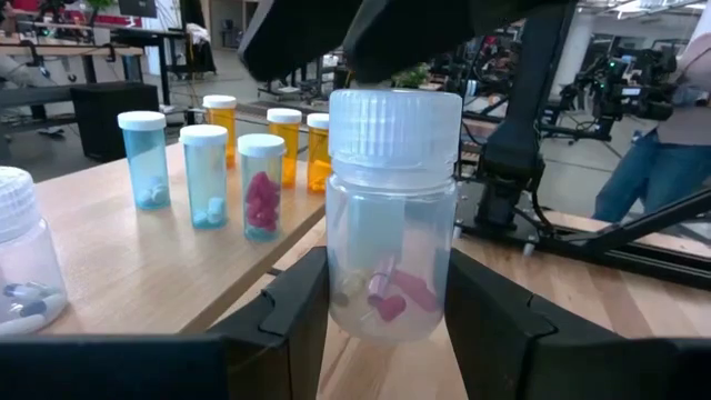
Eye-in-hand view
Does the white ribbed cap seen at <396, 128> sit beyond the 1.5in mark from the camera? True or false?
True.
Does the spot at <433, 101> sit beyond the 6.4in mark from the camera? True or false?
False.
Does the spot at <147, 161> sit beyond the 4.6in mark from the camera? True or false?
True.
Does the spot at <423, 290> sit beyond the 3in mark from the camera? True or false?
True.
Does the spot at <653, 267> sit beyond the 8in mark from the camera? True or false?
True.
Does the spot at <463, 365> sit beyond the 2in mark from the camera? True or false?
True.
